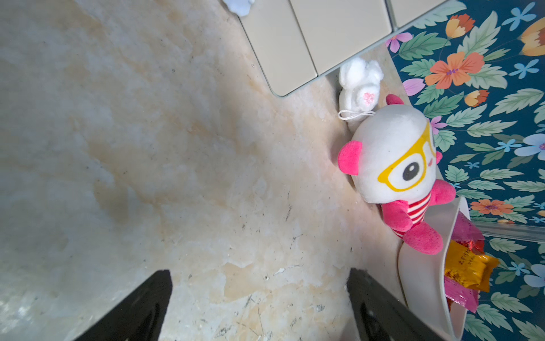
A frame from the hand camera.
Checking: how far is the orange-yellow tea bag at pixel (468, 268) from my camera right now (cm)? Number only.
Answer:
28.7
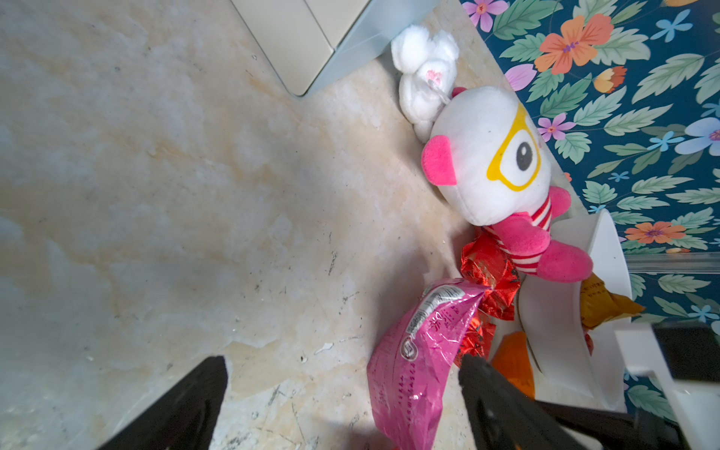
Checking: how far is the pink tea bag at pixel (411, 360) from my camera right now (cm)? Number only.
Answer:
16.2
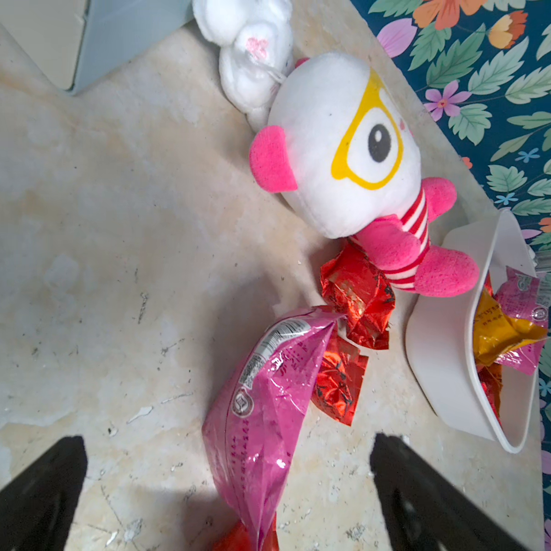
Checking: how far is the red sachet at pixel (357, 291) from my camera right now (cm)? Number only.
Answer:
24.2
